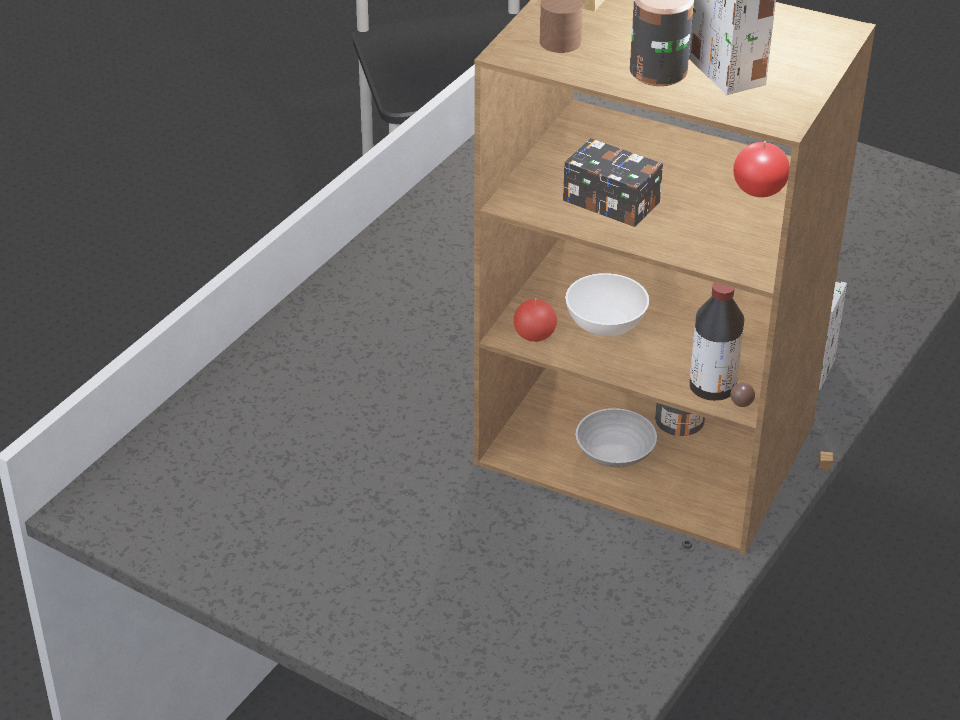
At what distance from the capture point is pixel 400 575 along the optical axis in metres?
2.720

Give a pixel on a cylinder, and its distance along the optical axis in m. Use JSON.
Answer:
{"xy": [561, 25], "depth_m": 2.434}

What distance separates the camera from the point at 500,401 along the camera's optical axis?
9.528ft

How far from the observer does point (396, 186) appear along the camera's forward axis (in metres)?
3.417

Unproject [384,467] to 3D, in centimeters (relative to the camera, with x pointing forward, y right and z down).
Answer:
(289.4, -14.6, 16.4)

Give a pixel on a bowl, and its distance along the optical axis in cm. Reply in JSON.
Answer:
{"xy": [607, 303], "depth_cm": 280.0}

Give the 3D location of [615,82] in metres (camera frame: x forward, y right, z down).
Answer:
(2.404, 0.172, -0.352)

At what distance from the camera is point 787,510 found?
2.825 metres

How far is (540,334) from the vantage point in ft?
8.905

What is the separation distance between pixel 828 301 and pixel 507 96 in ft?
1.933

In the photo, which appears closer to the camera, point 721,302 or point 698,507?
point 721,302

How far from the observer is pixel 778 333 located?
98.98 inches

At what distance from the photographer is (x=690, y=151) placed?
8.876ft

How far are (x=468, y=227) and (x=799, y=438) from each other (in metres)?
0.784

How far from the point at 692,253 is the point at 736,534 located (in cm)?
48.1

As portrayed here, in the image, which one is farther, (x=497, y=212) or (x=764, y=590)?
(x=764, y=590)

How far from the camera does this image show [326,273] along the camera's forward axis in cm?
326.9

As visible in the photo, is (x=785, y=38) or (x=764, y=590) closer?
(x=785, y=38)

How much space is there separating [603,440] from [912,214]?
85.4cm
